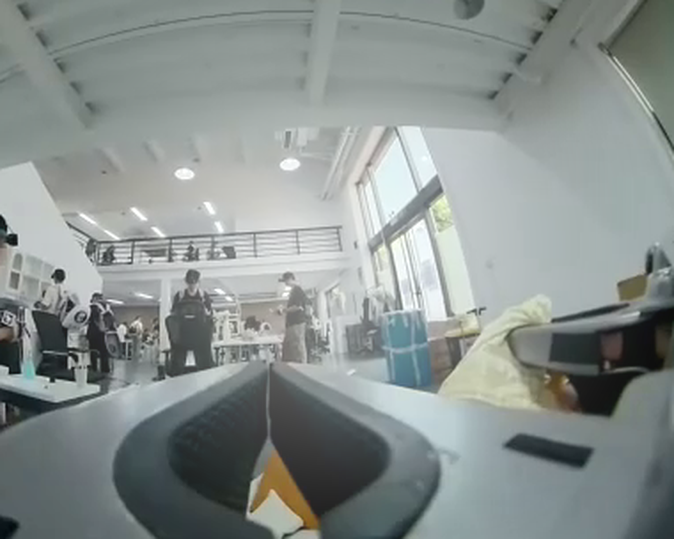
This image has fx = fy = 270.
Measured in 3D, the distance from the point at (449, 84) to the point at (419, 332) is 2.7 meters.
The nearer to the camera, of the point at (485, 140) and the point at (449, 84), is the point at (449, 84).
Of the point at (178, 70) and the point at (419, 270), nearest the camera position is the point at (178, 70).
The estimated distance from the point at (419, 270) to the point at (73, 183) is 8.6 meters.
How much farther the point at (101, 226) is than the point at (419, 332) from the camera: 2.0 meters.
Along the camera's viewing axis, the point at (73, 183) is 4.6 meters out.
